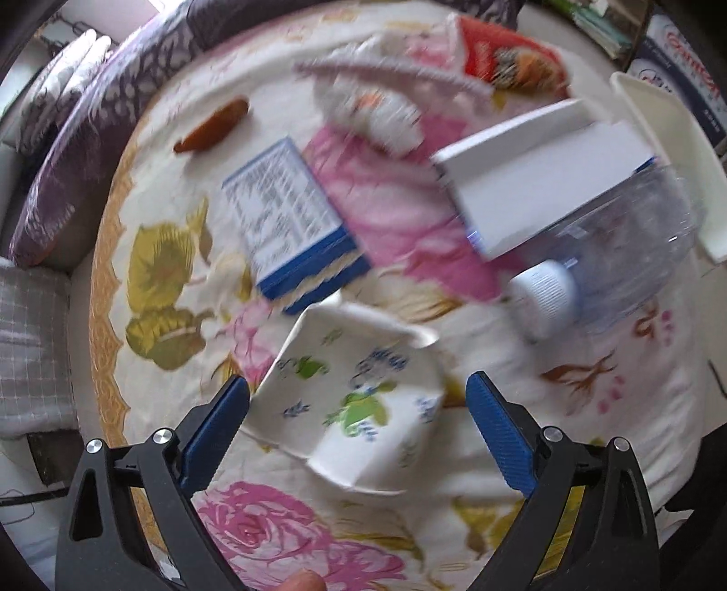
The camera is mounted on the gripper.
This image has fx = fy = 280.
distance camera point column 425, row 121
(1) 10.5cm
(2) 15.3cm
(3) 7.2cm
2
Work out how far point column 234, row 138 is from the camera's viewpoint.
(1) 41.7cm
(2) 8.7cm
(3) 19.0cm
3
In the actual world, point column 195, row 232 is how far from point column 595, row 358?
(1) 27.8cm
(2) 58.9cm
1
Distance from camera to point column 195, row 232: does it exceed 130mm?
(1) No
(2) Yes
2
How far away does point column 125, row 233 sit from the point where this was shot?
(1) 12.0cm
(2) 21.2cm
2
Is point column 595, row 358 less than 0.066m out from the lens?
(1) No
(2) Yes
1
